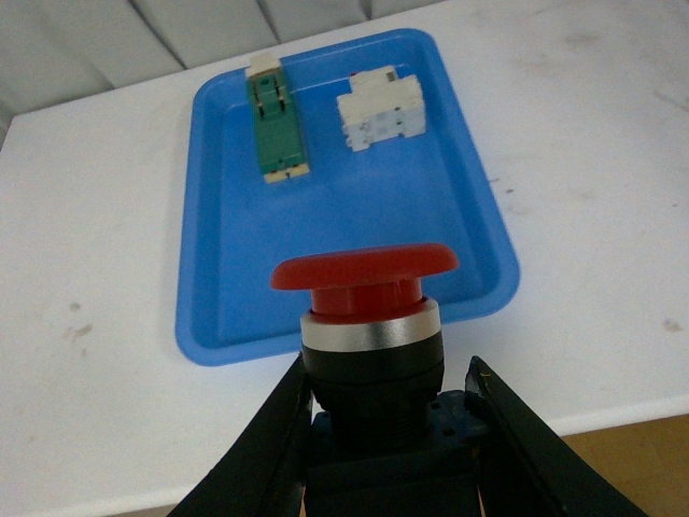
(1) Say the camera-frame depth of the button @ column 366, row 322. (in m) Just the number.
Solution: 0.077
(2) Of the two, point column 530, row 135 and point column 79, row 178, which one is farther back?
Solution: point column 79, row 178
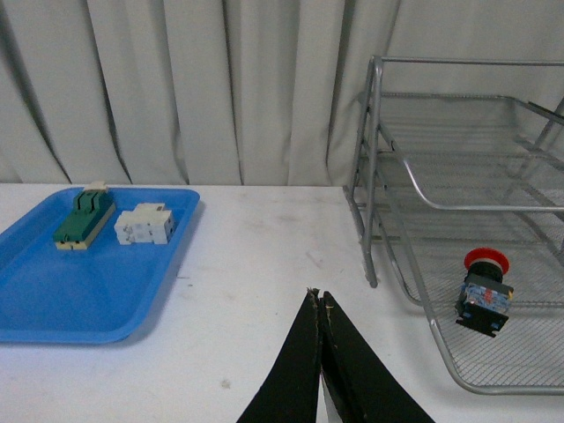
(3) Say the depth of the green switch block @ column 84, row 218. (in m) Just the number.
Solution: 0.546
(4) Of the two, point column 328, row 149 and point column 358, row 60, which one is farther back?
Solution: point column 328, row 149
